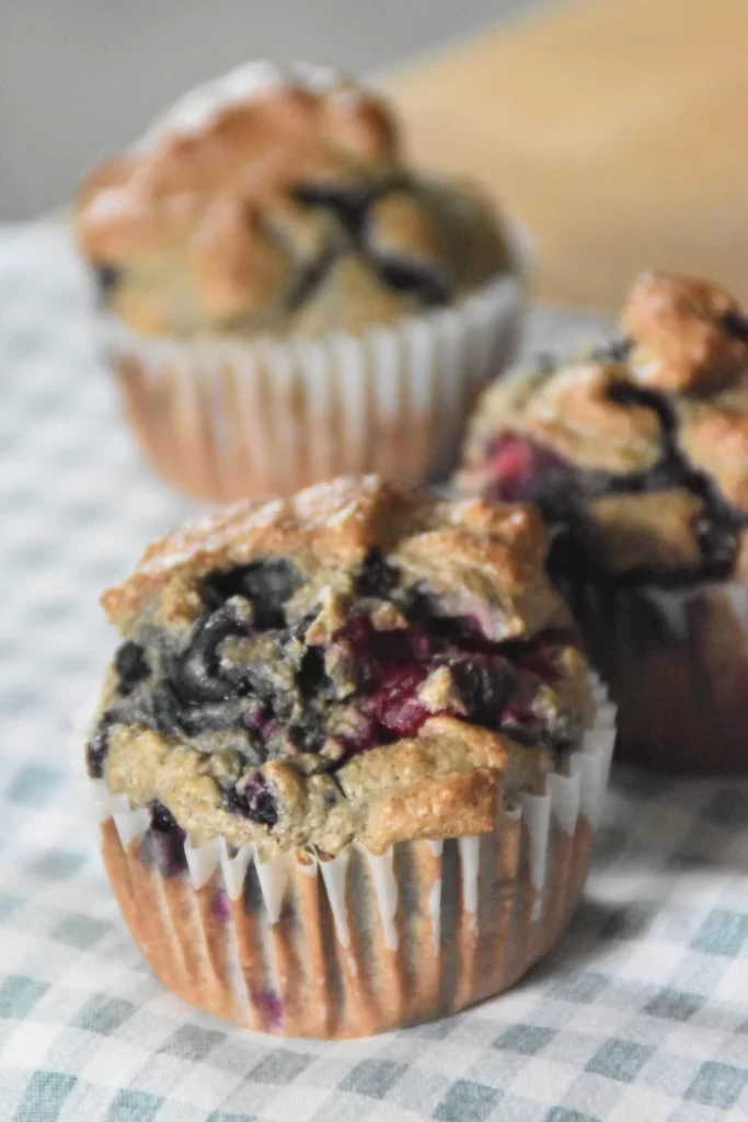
Q: Grasp planning: width of the muffin @ 347,759?
(1) 11.4 inches
(2) 2.7 inches
(3) 5.5 inches
A: 2
Q: How far back from the lens is the muffin @ 347,759?
(1) 28.9 inches
(2) 11.0 inches
(3) 17.8 inches
A: 2
Q: How far is the fluted paper cupcake liner @ 359,907 from where the picture was taken?
(1) 5.5 inches
(2) 11.0 inches
(3) 22.0 inches
(4) 44.2 inches
A: 2
